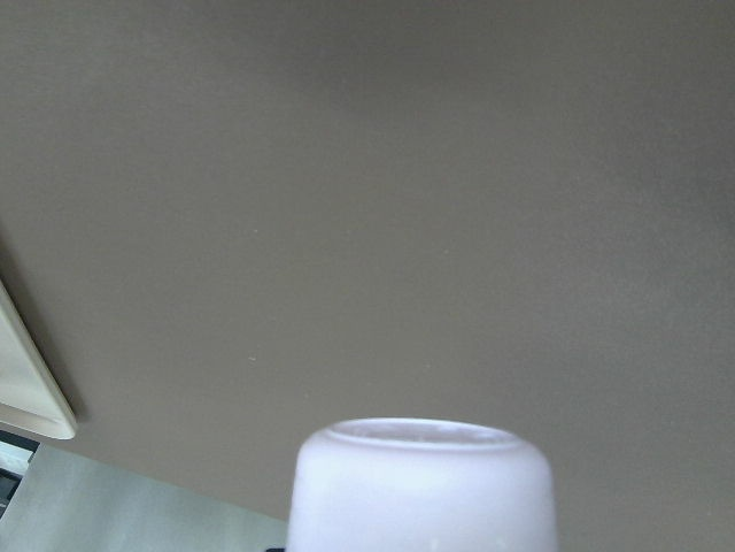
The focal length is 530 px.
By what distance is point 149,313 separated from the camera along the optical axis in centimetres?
31.2

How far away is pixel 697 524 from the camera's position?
34.2 centimetres

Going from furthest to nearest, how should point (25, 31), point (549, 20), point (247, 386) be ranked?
point (247, 386) > point (25, 31) > point (549, 20)

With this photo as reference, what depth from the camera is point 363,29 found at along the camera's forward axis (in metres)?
0.163

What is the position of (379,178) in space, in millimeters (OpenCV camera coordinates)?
(4, -38, 203)

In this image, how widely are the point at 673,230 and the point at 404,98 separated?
0.349 ft

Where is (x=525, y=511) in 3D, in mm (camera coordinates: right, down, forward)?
(33, 49, 113)

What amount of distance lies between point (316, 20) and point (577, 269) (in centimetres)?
13.4

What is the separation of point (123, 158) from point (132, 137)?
14 mm

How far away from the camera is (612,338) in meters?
0.238

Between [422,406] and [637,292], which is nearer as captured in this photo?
[637,292]

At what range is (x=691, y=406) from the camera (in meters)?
0.258

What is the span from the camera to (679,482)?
1.019ft

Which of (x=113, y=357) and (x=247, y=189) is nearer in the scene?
(x=247, y=189)

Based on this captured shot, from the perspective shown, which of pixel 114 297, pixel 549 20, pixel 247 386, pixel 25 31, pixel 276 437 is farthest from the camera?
pixel 276 437

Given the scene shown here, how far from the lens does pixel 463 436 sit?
13.0 centimetres

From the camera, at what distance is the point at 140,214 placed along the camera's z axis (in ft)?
0.821

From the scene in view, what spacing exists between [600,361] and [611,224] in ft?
0.275

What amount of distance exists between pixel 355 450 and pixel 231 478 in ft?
1.360

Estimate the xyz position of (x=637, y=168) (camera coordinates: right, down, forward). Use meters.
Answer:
(0.089, -0.036, 0.175)

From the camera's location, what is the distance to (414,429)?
13.6 cm

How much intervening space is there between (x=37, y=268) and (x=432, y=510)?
28.9 cm

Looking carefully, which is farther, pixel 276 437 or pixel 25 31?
pixel 276 437
